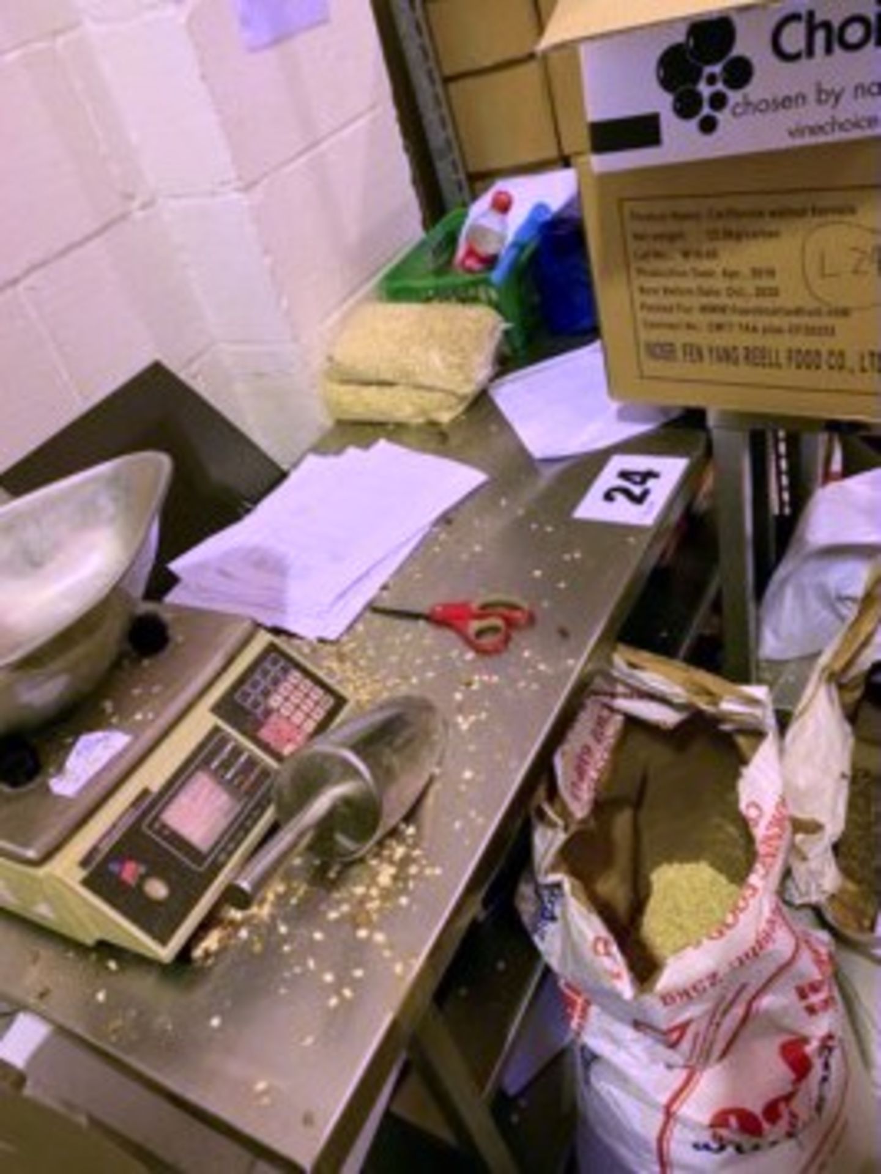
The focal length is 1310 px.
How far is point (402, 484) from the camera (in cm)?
171.7
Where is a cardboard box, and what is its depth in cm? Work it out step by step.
Pixel: (504, 117)
Edge pixels: (499, 170), (509, 66)
Span in the image = sqrt((509 - 499)^2 + (170 - 66)^2) = 104 px
Actual span ≈ 18.5 cm
Distance = focal length * actual span / span in the image = 1310 * 18.5 / 104 = 233.0 cm
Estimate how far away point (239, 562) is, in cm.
164.7
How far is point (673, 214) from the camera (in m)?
1.460
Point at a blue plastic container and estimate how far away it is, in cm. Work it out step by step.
Pixel: (565, 275)
Edge pixels: (560, 210), (570, 334)
Span in the image = sqrt((570 - 560)^2 + (334 - 210)^2) = 124 px
Actual span ≈ 17.7 cm
Distance = focal length * actual span / span in the image = 1310 * 17.7 / 124 = 187.0 cm
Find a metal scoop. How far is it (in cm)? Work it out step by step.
Pixel: (348, 787)
Edge pixels: (228, 897), (437, 709)
Span in the image = sqrt((437 - 228)^2 + (897 - 709)^2) = 281 px
Actual span ≈ 27.3 cm
Distance = focal length * actual span / span in the image = 1310 * 27.3 / 281 = 127.3 cm
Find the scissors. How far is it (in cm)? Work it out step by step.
Pixel: (473, 620)
Edge pixels: (370, 609), (533, 622)
Span in the image = sqrt((533 - 370)^2 + (622 - 609)^2) = 164 px
Actual span ≈ 18.6 cm
Distance = focal length * actual span / span in the image = 1310 * 18.6 / 164 = 148.6 cm
